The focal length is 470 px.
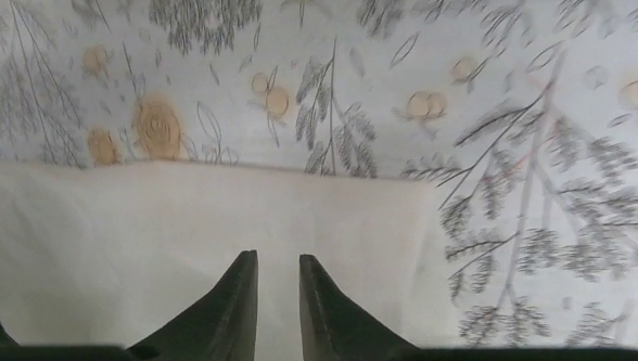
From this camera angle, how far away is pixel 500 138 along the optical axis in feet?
0.574

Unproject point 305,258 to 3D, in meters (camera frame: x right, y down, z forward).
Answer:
(-0.004, 0.023, 0.138)

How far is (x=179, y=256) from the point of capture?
0.239 meters

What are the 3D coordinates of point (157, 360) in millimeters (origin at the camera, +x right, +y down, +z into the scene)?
(-24, 26, 65)

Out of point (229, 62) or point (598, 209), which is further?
point (229, 62)

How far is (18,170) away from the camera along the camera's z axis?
0.878 ft

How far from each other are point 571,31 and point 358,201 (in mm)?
96

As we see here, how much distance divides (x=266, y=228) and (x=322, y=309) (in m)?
0.124

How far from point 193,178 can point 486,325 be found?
0.147 meters

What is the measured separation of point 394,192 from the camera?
19.3cm

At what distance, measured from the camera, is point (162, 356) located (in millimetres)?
67

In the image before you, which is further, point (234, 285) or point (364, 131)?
point (364, 131)

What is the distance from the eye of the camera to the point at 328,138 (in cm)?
19.7

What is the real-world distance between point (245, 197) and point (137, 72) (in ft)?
0.268

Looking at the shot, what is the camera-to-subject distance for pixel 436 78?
0.585 ft

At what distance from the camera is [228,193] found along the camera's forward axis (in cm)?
22.0

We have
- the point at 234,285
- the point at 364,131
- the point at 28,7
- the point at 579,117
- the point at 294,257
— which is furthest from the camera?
the point at 28,7

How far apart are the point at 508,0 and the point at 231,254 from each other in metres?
0.158

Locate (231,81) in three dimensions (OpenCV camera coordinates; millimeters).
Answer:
(-39, -44, 208)

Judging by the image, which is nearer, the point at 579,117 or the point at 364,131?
the point at 579,117

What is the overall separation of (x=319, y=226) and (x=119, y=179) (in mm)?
113

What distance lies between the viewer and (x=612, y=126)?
163 mm

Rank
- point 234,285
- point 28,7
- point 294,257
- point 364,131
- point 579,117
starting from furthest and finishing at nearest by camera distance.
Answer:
point 28,7, point 294,257, point 364,131, point 579,117, point 234,285
